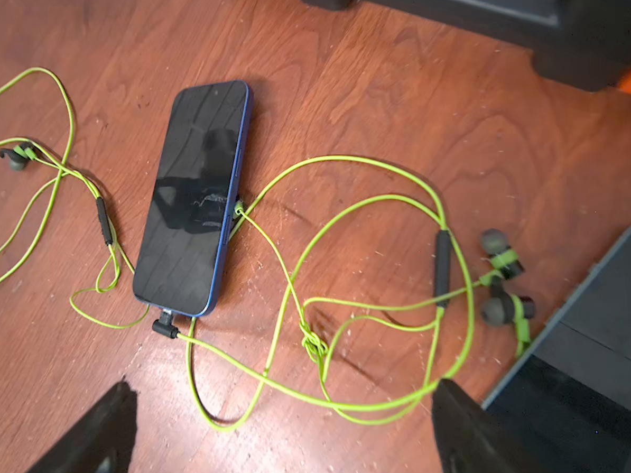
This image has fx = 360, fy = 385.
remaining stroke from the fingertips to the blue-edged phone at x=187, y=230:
13.2 centimetres
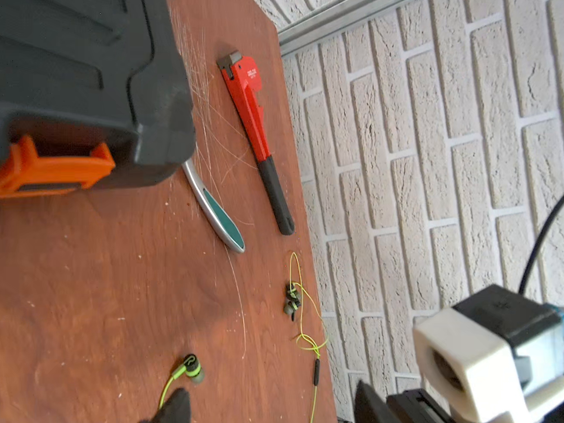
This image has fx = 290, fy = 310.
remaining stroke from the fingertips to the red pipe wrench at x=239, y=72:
30.4 centimetres
